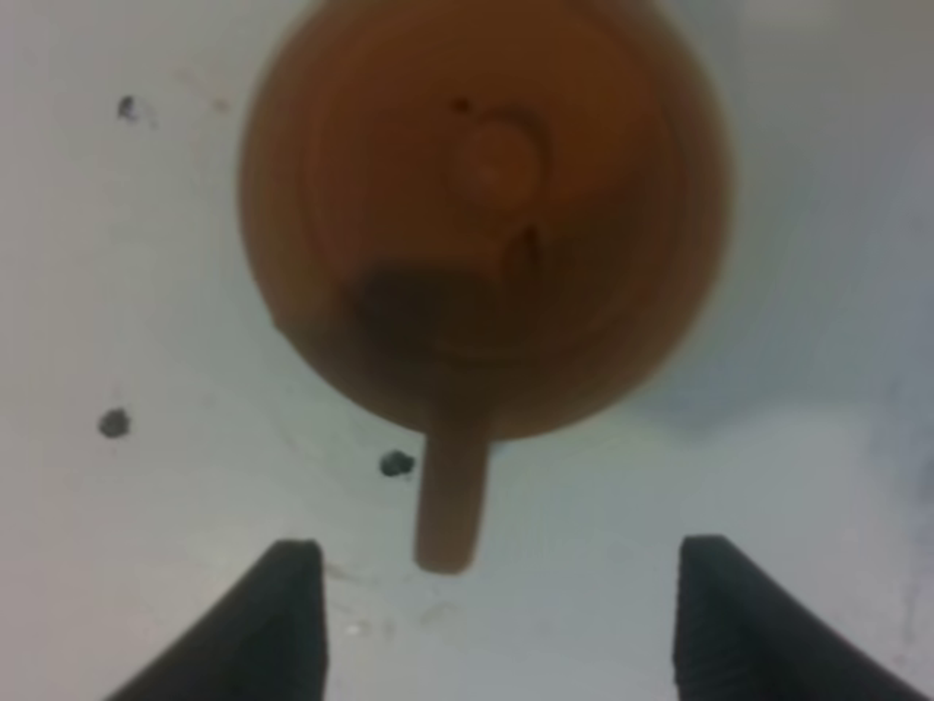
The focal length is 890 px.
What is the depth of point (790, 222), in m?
0.206
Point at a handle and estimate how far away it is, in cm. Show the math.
Location: (448, 503)
Edges: (418, 494), (484, 501)
Span in the image = sqrt((484 - 418)^2 + (501 - 494)^2) = 66 px
True span: about 1.5 cm
Depth = focal length * true span / span in the image = 890 * 1.5 / 66 = 20.2 cm
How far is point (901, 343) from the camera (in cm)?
21.0
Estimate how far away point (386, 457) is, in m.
0.207
